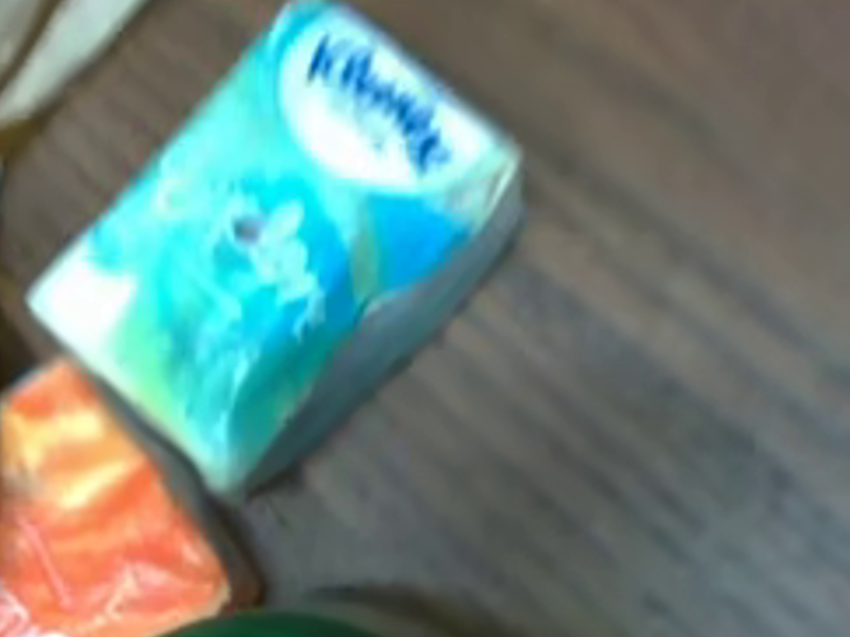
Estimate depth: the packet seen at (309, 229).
0.180 meters

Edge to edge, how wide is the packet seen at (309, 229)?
0.071 meters

